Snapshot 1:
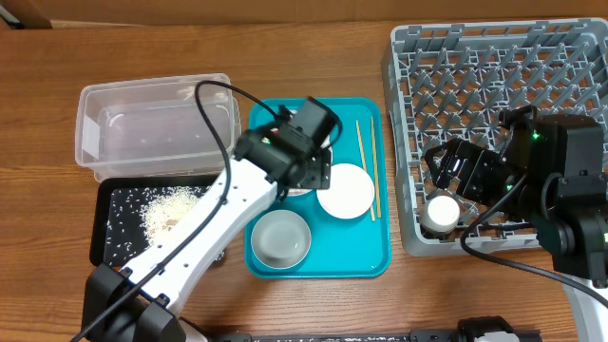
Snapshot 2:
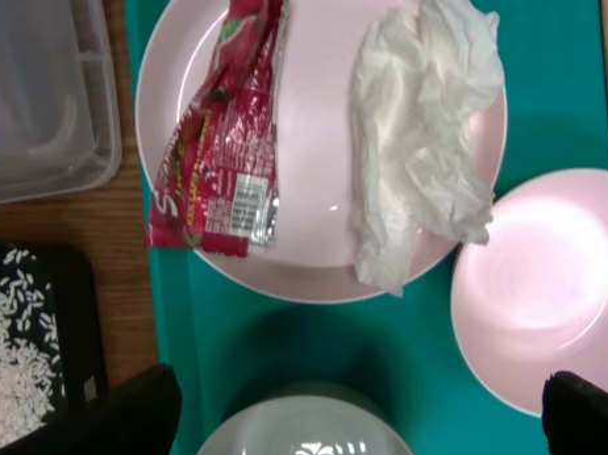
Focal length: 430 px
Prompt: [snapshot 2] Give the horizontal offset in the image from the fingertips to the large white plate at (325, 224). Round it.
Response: About 2 centimetres to the left.

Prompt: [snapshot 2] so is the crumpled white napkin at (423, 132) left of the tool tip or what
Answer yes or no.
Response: No

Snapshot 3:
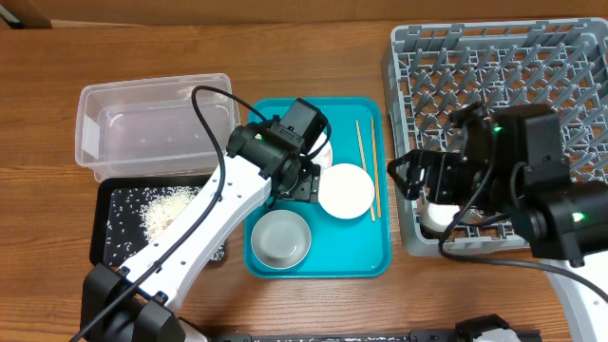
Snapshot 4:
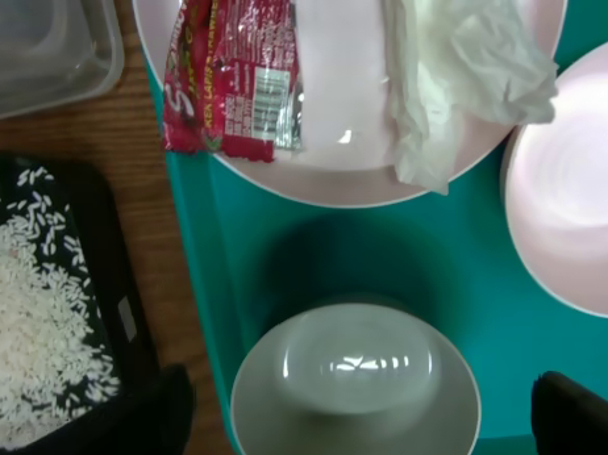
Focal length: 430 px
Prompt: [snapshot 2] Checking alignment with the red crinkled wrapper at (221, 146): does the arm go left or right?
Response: Left, no doubt.

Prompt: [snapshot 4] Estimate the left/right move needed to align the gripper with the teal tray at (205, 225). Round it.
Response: Probably 8 centimetres to the left.

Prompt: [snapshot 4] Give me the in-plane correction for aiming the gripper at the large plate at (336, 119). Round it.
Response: 1 centimetre to the left and 3 centimetres up, then it's aligned.

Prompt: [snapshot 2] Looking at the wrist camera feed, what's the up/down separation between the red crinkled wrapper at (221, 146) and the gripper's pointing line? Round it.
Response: Shift 2 centimetres up to line up.

